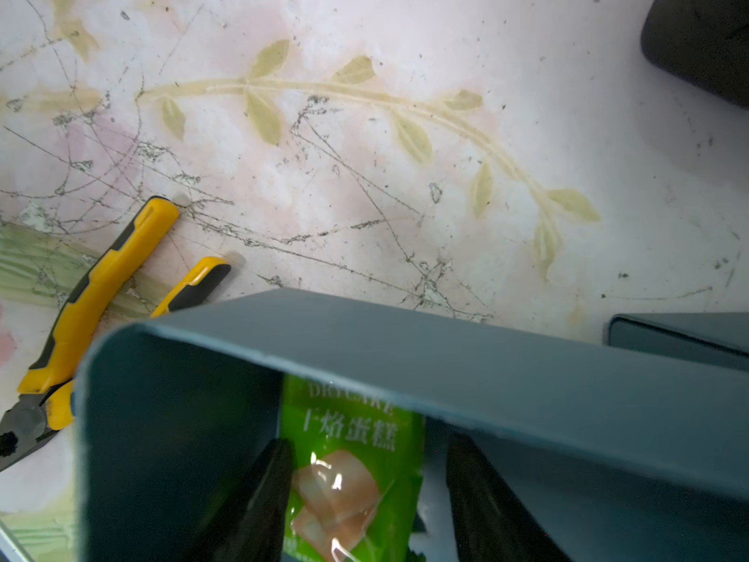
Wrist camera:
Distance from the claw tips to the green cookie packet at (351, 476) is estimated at 0.3 inches.
